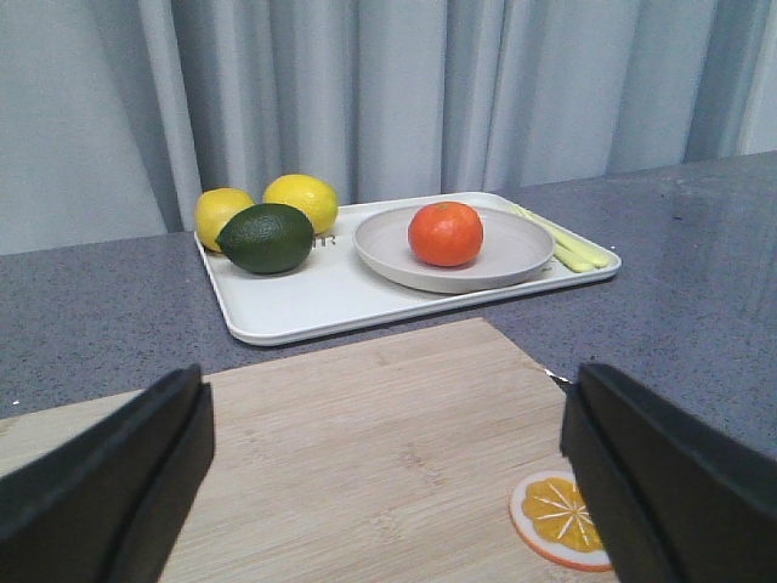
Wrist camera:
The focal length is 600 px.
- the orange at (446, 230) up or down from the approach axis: down
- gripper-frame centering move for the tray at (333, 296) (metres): left 0.043 / down 0.135
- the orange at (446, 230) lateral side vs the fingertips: right
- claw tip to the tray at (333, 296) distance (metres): 0.406
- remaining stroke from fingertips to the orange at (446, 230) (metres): 0.423
